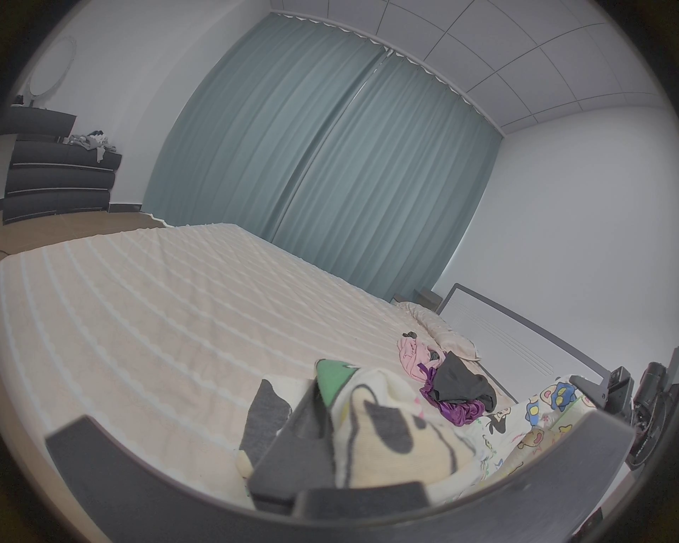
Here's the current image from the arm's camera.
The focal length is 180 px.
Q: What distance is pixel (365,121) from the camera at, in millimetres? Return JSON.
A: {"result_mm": 1382}
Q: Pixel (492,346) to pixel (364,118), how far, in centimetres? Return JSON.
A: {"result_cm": 212.1}
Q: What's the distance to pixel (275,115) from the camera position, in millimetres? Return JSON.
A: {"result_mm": 1283}
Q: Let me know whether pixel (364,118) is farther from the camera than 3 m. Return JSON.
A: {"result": false}
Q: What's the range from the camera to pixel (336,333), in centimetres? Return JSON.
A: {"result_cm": 61.6}
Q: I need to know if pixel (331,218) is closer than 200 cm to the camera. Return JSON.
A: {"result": true}
